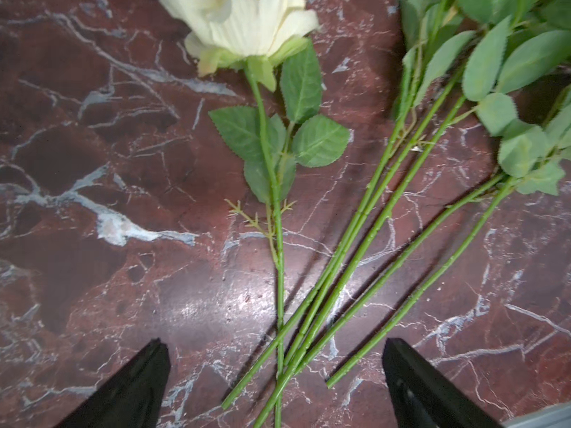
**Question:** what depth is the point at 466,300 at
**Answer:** About 25.7 cm

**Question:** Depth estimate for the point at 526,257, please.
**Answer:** About 27.1 cm

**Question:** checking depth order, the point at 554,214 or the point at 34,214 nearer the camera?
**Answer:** The point at 34,214

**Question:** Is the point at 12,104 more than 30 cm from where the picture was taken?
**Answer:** Nope

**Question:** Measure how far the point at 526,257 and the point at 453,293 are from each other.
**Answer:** About 9.8 cm

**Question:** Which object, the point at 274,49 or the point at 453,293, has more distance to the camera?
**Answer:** The point at 453,293

